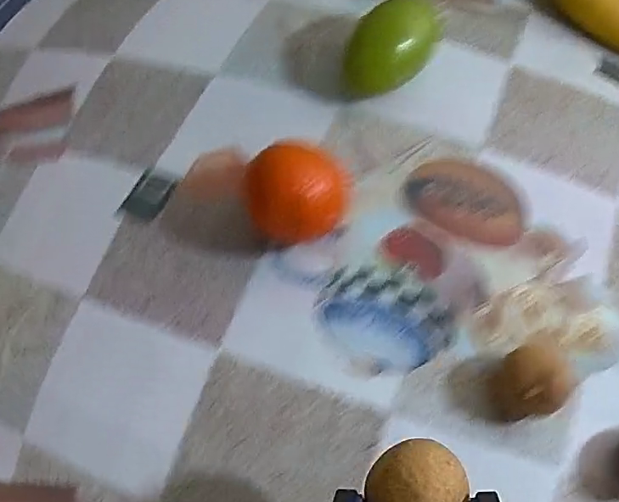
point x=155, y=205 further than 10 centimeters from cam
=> Yes
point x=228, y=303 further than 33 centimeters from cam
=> No
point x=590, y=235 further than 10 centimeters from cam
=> Yes
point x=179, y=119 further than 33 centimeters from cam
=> No
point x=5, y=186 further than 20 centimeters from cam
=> Yes
